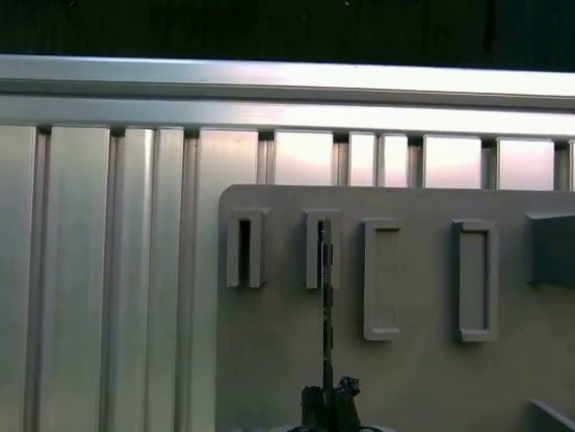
extra camera distance pixel (40, 47) compared to pixel (31, 306)	86.0cm
sensor-to-pixel (263, 424) distance	20.6cm
pixel (227, 412) range from camera	20.7cm
